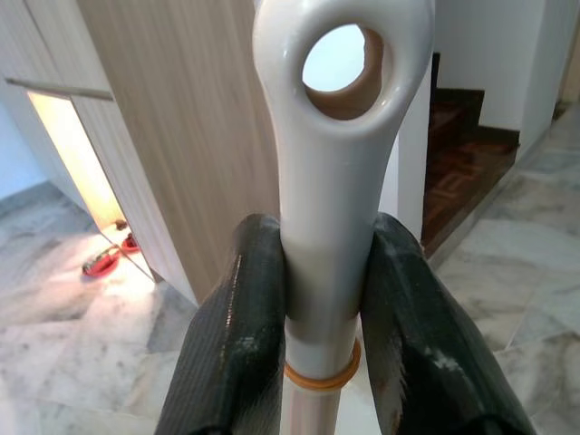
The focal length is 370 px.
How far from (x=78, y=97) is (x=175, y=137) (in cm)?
31.9

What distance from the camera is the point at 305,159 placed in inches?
2.53

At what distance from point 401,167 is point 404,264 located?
0.89m

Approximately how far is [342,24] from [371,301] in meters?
0.05

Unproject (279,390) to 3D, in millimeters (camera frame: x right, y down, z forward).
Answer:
(-2, 31, 66)

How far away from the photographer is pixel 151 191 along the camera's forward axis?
93.5 cm

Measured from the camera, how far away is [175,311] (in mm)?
1297

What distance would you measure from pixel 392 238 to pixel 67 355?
1428mm

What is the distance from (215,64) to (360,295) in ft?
3.24

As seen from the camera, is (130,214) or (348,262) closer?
(348,262)

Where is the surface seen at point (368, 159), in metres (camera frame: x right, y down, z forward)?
(0.014, -0.010, 0.065)

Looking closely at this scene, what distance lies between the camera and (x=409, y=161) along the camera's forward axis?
93.9 centimetres

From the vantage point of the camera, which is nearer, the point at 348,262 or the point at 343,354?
the point at 348,262

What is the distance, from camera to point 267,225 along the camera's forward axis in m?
0.08

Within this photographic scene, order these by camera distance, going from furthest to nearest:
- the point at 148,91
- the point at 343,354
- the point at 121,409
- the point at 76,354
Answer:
the point at 76,354
the point at 121,409
the point at 148,91
the point at 343,354

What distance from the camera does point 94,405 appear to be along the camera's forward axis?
1034 millimetres

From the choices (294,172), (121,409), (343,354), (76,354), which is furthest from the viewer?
(76,354)

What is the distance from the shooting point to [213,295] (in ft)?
0.21

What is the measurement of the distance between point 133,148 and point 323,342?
0.90m

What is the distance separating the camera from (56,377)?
113.4 centimetres

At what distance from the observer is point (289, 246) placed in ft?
0.26

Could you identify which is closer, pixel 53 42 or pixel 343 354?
pixel 343 354

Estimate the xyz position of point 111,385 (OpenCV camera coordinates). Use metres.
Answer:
(-0.535, 0.502, 1.081)
